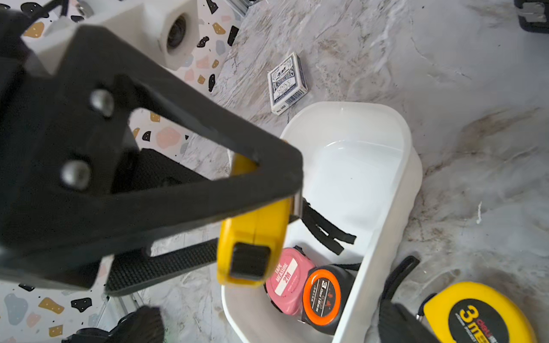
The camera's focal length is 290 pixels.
Input: So how far away from us is the spot at pixel (281, 334) in this picture? No need to be exact.
Output: Its depth is about 31 centimetres.
Input: What's the z-distance of the spot at pixel (291, 341) from the camera? No need to be exact.
Output: Looks like 31 centimetres.
Input: how far is it the spot at pixel (452, 146) to the spot at pixel (265, 57)
No need to be exact.
Output: 42 centimetres
Input: Say which is nearer to the lens: the spot at pixel (454, 31) or the spot at pixel (396, 41).
Output: Going with the spot at pixel (454, 31).
Input: How far is the spot at pixel (265, 57) from where the picture was taken? No need to be exact.
Output: I'd estimate 60 centimetres.
Input: i need the depth for the spot at pixel (452, 146)
No need to be exact.
Output: Roughly 28 centimetres.
